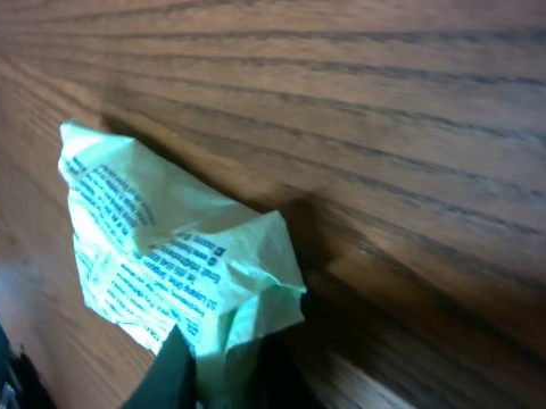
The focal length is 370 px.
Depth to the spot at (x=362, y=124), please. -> Around 2.9 inches
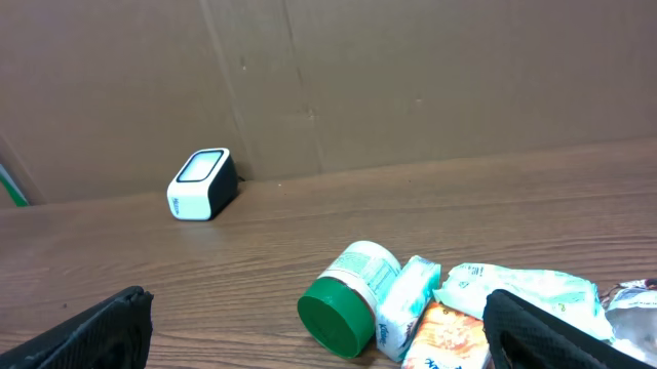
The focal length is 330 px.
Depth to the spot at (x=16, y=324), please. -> Around 16.4 inches
